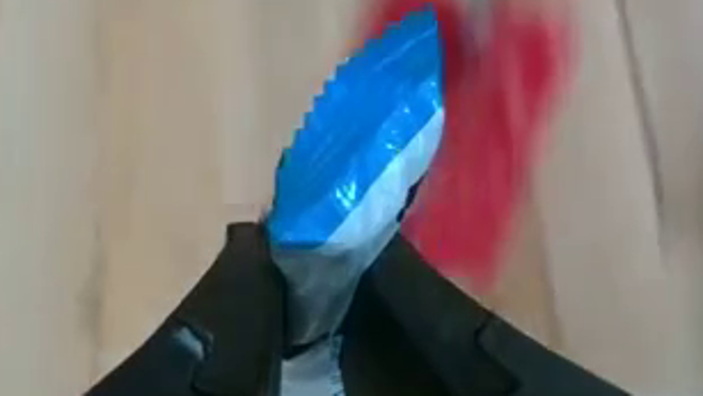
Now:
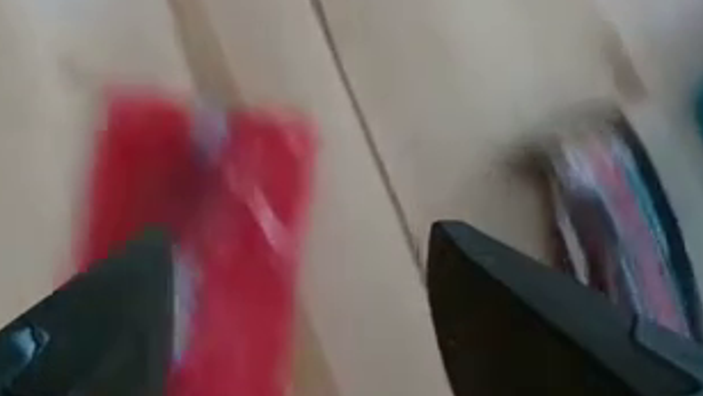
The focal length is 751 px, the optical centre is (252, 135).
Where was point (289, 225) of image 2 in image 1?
[533, 119]
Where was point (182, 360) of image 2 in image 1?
[414, 212]
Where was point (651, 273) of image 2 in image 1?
out of view
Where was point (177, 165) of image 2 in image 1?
[441, 47]
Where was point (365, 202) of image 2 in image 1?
[613, 112]
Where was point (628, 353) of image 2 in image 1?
on the gripper
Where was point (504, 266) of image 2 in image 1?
on the gripper
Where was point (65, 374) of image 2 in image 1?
on the gripper
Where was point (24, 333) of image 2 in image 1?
on the gripper
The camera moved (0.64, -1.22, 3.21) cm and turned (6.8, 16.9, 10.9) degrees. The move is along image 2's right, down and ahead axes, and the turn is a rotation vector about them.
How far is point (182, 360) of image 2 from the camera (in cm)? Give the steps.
Same point in image 1: (414, 212)
Lens distortion: small
Corrected for the turn = (414, 212) rotated by (-6.8, -16.9, -10.9) degrees = (212, 290)
Shift in y = 290 − 360 = -70 px
Pixels from centre = 290 − 135 = 155 px
Depth = (focal length × move down − pixels from centre × move ahead) ÷ shift = (751 × (-1.22) − 155 × 3.21) ÷ (-70) = (-916.22 − 497.55) ÷ (-70) = -1413.77 ÷ (-70) = 20.2 cm
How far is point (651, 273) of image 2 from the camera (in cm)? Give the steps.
Same point in image 1: out of view, so can't triangulate
Depth by eye ≈ 19.0 cm
